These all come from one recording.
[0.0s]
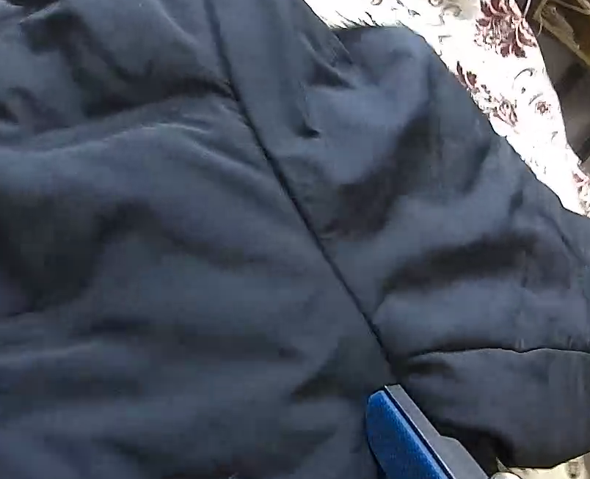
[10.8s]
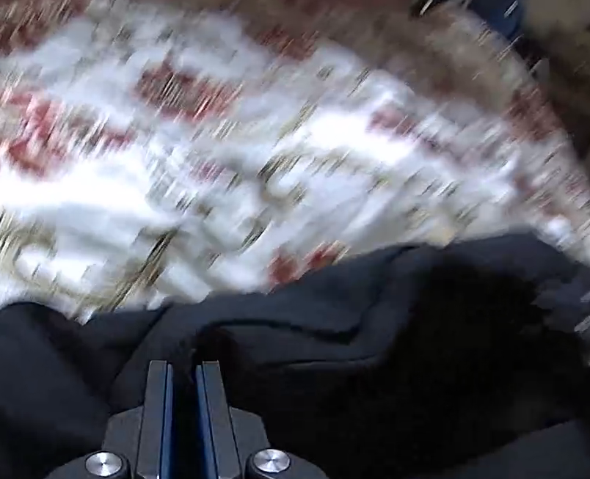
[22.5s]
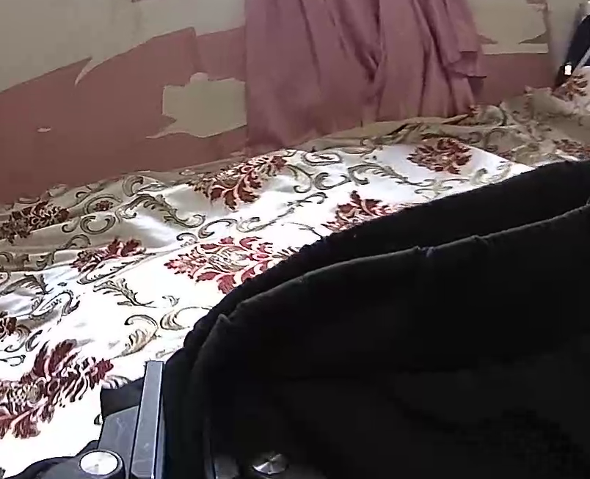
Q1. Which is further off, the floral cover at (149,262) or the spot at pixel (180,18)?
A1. The spot at pixel (180,18).

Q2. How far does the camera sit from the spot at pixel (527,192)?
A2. Roughly 14.3 cm.

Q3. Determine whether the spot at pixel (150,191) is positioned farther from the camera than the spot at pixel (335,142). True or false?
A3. False.

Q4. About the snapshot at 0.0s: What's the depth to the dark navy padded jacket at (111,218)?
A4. Roughly 11.3 cm.

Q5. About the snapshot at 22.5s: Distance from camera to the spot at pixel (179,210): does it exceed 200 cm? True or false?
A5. False.

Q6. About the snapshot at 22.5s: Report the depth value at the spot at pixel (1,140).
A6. Roughly 102.0 cm.

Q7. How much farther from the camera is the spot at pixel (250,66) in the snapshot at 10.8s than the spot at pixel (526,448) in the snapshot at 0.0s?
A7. 55.9 cm.

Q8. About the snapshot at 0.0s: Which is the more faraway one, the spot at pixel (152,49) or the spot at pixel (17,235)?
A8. The spot at pixel (152,49).

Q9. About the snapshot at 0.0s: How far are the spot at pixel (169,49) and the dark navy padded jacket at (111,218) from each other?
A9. Roughly 6.5 cm.

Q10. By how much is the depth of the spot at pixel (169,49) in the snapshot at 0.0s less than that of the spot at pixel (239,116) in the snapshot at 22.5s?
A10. 100.4 cm.

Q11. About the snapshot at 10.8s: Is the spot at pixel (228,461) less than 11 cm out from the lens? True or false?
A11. True.

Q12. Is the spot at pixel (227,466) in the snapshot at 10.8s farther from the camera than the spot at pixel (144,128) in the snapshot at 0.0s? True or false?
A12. False.

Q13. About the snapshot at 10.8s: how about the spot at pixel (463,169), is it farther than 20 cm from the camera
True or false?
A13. True.

